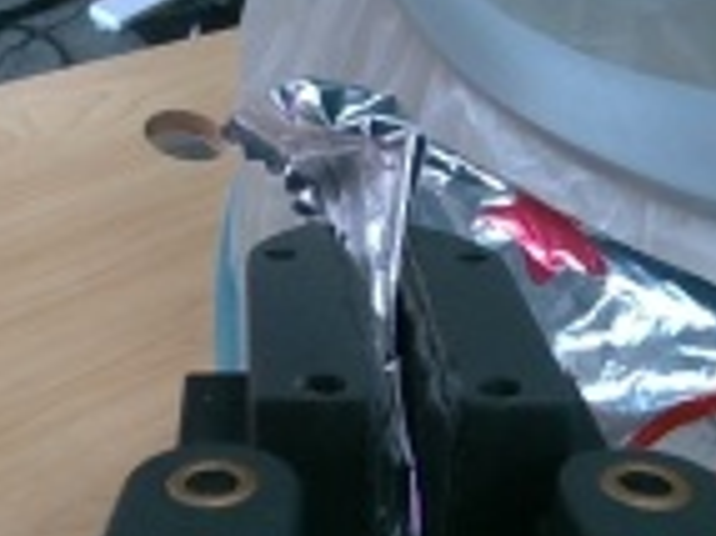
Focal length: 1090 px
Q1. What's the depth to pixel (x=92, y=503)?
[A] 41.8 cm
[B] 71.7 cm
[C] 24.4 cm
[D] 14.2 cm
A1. A

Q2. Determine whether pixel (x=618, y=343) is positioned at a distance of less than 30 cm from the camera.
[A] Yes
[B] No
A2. A

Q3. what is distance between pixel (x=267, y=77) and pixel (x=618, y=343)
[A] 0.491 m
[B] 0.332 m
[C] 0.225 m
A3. C

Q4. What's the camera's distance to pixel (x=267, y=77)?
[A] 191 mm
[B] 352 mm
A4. B

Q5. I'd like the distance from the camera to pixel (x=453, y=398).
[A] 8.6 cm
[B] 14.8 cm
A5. A

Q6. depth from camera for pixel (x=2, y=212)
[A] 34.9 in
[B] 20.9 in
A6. B

